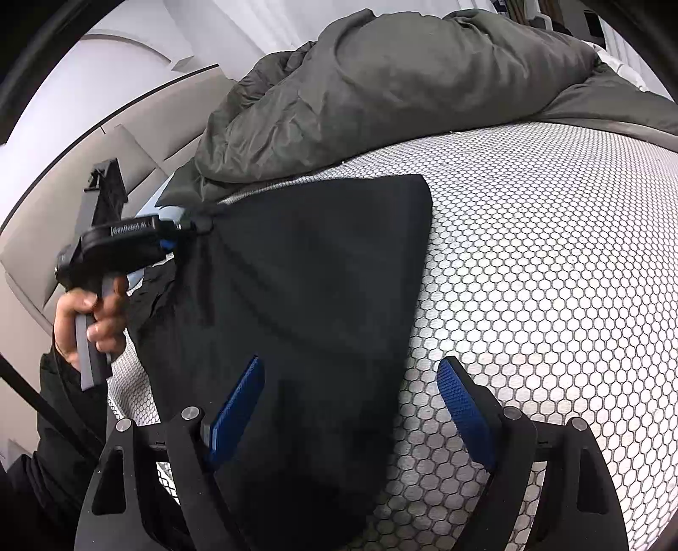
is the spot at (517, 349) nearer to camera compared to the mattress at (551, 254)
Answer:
yes
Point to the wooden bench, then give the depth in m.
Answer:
I can't find the wooden bench in this picture.
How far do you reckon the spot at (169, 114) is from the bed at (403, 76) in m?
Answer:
1.611m
